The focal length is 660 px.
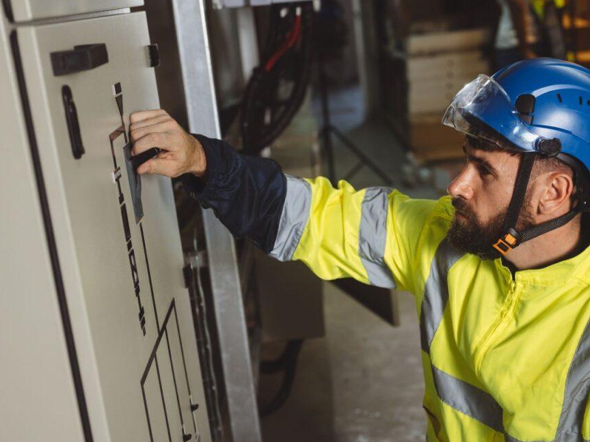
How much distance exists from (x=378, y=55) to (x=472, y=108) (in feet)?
22.2

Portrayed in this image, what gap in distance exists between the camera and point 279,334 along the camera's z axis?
2616 millimetres

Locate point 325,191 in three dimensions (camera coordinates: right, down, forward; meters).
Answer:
(0.07, -0.06, 1.43)

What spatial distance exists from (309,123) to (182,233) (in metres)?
2.24

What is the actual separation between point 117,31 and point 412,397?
7.42 ft

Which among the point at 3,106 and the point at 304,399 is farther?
the point at 304,399

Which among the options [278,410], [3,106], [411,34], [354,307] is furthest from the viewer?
[411,34]

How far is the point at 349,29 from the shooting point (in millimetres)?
9759

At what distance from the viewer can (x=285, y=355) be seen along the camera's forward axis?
9.15ft

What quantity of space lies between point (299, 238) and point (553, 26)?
4.02m

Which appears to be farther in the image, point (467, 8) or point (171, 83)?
point (467, 8)

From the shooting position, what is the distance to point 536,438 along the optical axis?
1136 millimetres

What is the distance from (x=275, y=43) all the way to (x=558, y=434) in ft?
5.76

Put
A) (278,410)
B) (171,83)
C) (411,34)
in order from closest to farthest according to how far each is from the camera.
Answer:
(171,83), (278,410), (411,34)

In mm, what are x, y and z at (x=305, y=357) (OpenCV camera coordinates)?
(54, 670, 3233)

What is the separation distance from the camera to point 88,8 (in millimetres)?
872

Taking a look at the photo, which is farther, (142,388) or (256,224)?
(256,224)

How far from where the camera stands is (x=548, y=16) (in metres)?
4.70

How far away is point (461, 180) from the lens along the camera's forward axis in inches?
49.0

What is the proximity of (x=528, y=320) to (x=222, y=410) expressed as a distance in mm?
1310

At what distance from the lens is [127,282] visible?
3.07ft

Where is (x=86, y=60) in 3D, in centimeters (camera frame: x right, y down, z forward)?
(-25, -19, 80)

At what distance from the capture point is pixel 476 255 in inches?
50.2
